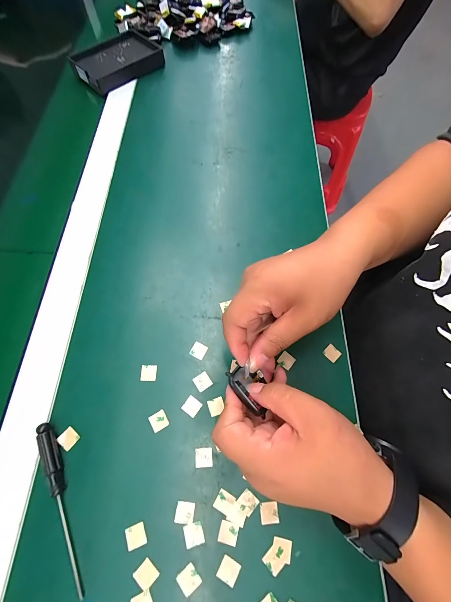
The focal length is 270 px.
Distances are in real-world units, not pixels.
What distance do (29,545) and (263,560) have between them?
19.2 centimetres

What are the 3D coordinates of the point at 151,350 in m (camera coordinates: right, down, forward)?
(-0.079, 0.053, 0.283)

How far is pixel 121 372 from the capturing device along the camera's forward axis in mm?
273

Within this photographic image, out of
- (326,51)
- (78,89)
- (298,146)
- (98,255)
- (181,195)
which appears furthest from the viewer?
(326,51)

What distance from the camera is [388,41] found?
73.2 cm

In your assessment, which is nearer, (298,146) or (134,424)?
(134,424)

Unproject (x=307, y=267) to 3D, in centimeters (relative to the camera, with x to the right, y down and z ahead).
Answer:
(6.5, -2.7, 21.3)

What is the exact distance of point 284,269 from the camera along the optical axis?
211mm

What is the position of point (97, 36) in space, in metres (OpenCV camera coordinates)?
(-0.614, -1.270, 1.284)

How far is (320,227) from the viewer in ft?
1.187

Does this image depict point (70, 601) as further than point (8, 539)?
No

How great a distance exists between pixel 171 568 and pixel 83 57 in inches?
27.96

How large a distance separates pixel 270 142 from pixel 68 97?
14.71 inches

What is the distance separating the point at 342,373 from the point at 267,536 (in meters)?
0.161

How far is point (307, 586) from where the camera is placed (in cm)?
21.6

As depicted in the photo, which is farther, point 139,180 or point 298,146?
point 298,146

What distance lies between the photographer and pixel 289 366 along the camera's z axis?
0.928ft

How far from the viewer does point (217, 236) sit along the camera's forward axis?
0.345 m

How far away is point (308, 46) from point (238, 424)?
1.017m

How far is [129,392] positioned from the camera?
0.267 meters

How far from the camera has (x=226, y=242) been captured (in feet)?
1.125

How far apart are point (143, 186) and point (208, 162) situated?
0.103 m

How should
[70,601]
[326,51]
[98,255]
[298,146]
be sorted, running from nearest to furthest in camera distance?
1. [70,601]
2. [98,255]
3. [298,146]
4. [326,51]
